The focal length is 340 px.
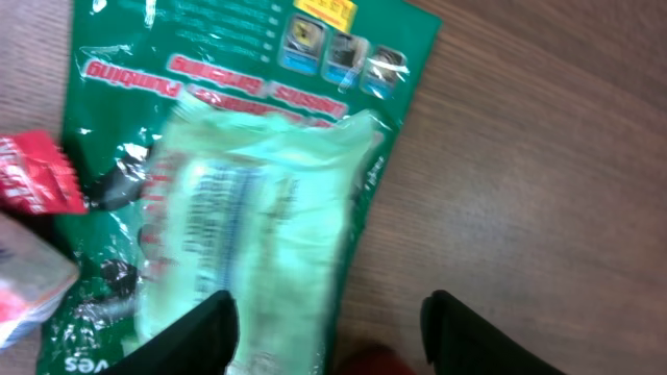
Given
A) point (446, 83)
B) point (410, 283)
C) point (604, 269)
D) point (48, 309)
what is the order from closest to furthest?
point (48, 309) → point (446, 83) → point (410, 283) → point (604, 269)

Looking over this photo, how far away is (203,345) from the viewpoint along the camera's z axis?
3.01 inches

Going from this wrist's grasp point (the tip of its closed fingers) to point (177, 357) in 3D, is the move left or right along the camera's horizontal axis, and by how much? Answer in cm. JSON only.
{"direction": "left", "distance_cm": 2.9}

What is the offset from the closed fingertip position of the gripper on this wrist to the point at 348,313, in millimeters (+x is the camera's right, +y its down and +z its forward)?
(9, 35, 91)

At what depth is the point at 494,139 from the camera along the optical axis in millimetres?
178

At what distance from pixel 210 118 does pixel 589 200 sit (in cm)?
21.6

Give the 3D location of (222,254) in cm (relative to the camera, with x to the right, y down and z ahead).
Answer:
(-4.6, 2.7, 13.9)

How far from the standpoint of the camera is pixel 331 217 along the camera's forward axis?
0.468ft

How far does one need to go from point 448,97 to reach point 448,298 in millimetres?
113

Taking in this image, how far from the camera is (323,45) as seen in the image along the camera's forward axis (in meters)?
0.13

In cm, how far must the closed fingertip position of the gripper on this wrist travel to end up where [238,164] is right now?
6.8

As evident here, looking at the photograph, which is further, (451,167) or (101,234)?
(451,167)

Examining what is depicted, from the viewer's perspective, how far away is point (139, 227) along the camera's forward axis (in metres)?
0.14

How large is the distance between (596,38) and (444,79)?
8.9 centimetres

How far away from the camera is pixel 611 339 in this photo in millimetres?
236

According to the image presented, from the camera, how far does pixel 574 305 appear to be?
22.1 cm

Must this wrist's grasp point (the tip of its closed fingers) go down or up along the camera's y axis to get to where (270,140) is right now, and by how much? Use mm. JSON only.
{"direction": "up", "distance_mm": 53}

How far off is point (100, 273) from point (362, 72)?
13.7 centimetres

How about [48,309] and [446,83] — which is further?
[446,83]

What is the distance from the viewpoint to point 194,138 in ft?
0.43

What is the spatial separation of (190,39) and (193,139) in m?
0.04

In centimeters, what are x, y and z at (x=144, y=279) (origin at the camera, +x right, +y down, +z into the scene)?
(-8.0, 3.8, 14.2)

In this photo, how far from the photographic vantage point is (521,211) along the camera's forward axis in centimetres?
19.3

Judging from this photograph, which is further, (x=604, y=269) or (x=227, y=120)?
(x=604, y=269)

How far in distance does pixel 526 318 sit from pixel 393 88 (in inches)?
6.86

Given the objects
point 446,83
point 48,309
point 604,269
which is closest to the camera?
point 48,309

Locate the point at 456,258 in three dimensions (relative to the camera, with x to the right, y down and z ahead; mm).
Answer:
(70, 40, 192)
